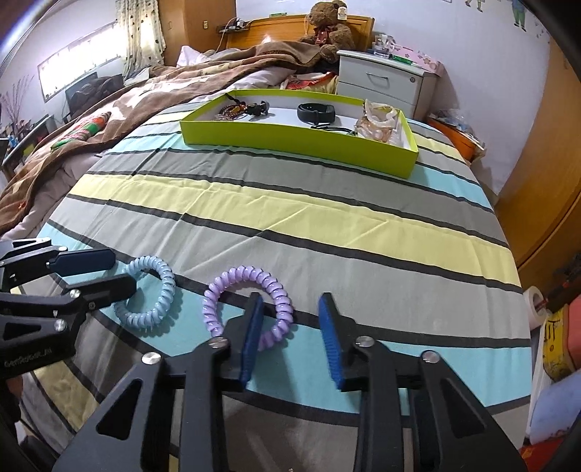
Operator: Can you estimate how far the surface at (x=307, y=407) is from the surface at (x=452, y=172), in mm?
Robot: 287 millimetres.
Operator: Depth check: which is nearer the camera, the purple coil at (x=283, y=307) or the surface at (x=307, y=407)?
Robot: The surface at (x=307, y=407).
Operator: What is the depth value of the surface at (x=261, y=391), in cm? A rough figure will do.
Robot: 9 centimetres.
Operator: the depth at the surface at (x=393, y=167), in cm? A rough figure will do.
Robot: 19 centimetres.
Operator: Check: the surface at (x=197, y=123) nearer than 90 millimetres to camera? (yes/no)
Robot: No.
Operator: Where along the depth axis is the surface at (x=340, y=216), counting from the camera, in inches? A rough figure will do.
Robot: 6 inches.
